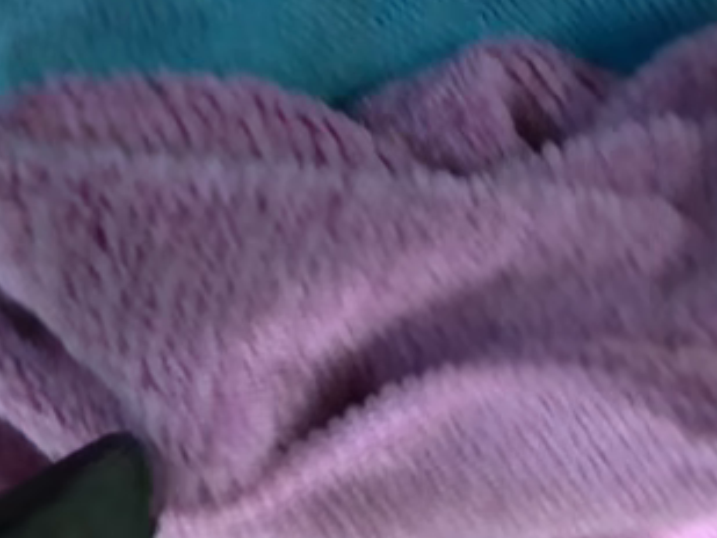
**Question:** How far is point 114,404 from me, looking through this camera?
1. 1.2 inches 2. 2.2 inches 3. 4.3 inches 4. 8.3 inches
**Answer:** 3

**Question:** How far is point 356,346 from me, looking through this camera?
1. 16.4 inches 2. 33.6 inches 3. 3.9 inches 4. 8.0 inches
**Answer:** 3

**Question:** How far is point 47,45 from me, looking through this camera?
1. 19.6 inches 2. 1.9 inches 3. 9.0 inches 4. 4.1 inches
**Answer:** 4

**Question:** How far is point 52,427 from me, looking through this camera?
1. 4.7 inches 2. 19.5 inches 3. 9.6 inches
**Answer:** 1

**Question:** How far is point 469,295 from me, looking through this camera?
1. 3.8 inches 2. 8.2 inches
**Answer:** 1

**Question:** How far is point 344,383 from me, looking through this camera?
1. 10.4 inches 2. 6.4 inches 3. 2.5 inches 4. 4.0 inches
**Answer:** 4

